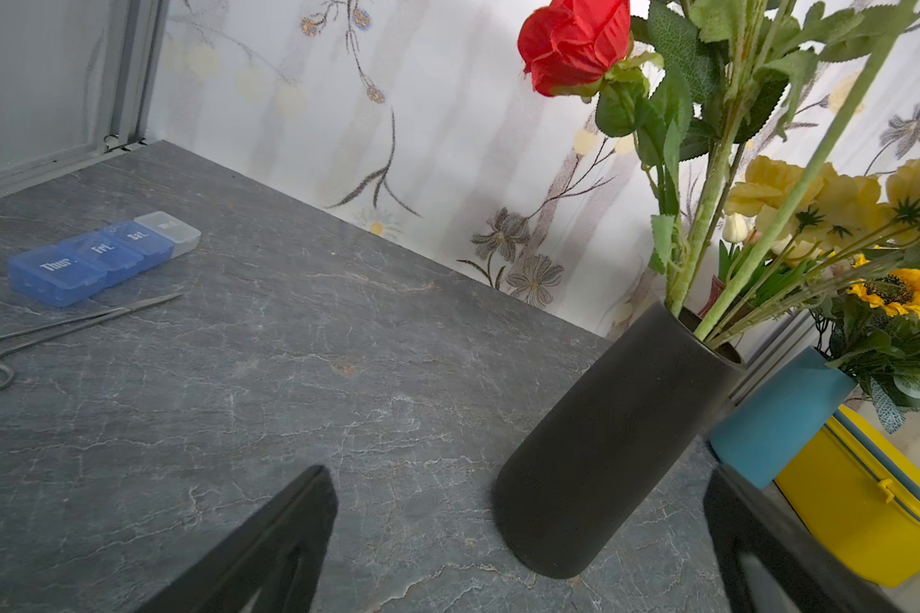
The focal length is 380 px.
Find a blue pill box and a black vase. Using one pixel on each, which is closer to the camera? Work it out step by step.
Blue pill box: at (99, 247), depth ≈ 28.0 cm
Black vase: at (610, 438), depth ≈ 25.3 cm
Compare the depths: 25.3 < 28.0
Closer to the camera: black vase
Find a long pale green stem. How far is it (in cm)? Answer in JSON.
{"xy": [809, 176], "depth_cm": 21.4}
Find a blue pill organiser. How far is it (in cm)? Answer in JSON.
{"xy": [61, 274], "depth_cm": 25.1}
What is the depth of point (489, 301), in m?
0.599
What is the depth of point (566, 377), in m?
0.547
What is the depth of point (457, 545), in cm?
27.4
